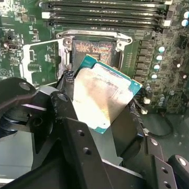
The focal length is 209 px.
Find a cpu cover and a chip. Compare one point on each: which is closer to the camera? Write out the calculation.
Cpu cover: at (39, 65), depth ~ 30.4 cm
Chip: at (102, 99), depth ~ 14.6 cm
Comparison: 14.6 < 30.4
Closer to the camera: chip
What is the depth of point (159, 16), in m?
0.258
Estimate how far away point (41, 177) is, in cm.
6.8
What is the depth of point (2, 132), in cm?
9.8
